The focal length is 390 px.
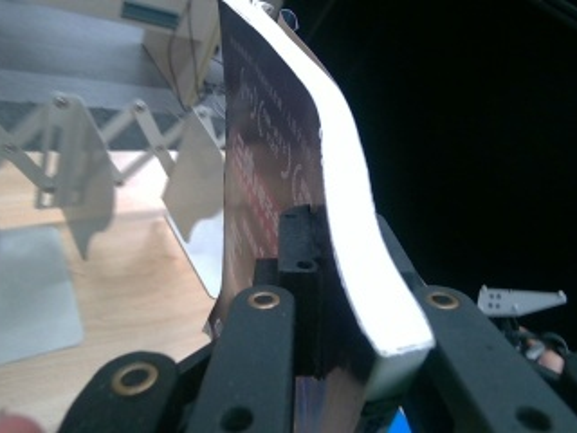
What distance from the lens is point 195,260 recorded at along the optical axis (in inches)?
18.14

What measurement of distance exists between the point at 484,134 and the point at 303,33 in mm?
759

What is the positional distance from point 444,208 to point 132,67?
1.567 meters

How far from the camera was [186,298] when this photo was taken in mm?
423

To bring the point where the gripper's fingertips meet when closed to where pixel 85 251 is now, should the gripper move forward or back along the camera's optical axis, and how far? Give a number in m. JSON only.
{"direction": "forward", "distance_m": 0.256}

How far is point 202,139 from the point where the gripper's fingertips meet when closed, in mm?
308

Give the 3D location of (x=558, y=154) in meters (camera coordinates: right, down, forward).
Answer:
(0.728, -0.168, 1.051)

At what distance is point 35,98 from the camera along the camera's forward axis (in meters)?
1.429

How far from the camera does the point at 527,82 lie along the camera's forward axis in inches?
43.28

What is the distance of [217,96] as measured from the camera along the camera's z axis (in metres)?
2.071

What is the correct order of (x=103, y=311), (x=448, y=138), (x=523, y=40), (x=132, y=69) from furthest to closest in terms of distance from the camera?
1. (x=132, y=69)
2. (x=448, y=138)
3. (x=523, y=40)
4. (x=103, y=311)

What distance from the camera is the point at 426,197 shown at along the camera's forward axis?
4.452 feet

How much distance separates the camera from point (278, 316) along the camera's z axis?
6.8cm

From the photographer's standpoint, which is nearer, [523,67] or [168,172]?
[168,172]

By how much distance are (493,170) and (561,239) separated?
26.7 centimetres

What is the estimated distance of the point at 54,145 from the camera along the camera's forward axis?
344 mm

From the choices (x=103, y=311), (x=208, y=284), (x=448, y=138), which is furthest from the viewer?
(x=448, y=138)

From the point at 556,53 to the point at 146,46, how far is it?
1.825 meters

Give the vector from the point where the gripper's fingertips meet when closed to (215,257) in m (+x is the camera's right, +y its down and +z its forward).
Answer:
(-0.099, 0.042, 0.366)

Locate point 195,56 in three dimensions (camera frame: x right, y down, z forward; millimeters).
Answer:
(-413, -709, 1734)

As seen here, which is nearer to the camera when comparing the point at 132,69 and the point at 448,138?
the point at 448,138

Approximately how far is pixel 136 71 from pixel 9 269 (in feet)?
5.783

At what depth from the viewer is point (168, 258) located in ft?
1.471

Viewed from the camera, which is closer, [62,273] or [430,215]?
[62,273]

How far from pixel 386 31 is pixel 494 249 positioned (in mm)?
871

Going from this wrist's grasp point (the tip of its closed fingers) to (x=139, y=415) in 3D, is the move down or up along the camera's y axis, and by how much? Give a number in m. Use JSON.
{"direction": "down", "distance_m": 0.019}

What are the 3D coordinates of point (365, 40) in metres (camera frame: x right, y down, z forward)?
(0.298, -0.685, 1.521)
